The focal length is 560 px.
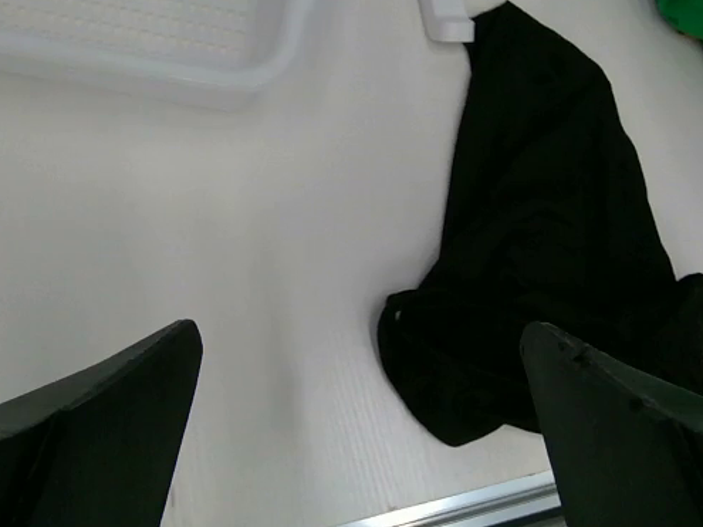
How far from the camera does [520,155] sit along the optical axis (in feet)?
1.327

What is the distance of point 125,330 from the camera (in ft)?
1.194

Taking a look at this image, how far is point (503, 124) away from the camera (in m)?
0.423

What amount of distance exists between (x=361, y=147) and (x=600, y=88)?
0.196m

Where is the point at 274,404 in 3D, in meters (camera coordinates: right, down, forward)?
(-0.050, 0.093, 0.367)

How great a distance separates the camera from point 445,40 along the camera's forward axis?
1.423 feet

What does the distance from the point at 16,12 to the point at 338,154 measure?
0.248 m

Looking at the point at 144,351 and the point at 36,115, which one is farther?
the point at 36,115

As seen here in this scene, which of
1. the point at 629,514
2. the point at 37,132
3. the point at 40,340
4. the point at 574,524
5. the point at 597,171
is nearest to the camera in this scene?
the point at 629,514

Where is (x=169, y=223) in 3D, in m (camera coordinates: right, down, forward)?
(-0.124, -0.027, 0.383)

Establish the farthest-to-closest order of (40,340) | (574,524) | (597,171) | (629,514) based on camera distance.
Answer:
(597,171) → (40,340) → (574,524) → (629,514)

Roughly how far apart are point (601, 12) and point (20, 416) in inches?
21.30

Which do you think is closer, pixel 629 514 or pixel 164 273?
pixel 629 514

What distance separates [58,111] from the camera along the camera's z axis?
389 mm

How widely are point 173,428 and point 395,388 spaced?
0.260 m

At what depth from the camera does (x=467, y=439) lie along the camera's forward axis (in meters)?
0.370

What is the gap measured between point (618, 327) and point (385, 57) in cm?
26.7

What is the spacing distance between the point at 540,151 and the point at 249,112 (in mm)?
217

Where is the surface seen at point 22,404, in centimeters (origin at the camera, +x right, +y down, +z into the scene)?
(-5.5, 2.3, 9.3)

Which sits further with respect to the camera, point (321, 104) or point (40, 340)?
point (321, 104)

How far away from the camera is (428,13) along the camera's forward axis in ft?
1.445

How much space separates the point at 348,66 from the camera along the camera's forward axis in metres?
0.432

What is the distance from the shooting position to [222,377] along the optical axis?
1.201ft
